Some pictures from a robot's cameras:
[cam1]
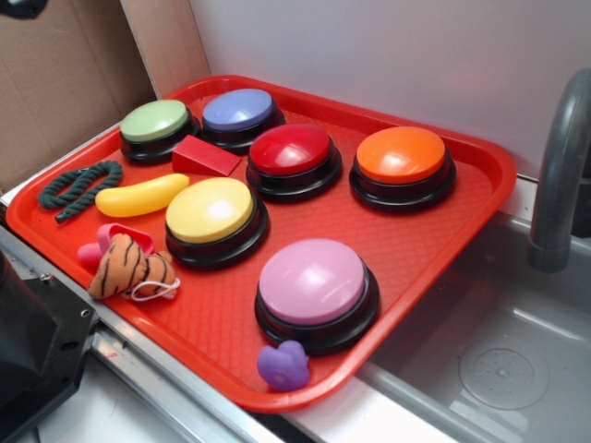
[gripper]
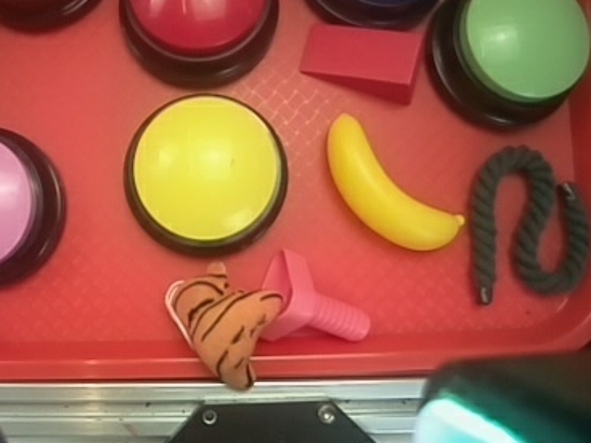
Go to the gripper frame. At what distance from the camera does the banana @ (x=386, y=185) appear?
About 279mm.
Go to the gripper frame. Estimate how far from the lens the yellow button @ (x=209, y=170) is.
About 254mm.
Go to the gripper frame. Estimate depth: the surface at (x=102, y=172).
About 282mm.
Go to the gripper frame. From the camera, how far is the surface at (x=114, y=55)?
About 288mm.
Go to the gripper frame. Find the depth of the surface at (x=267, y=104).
About 296mm.
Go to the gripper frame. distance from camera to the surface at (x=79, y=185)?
About 279mm.
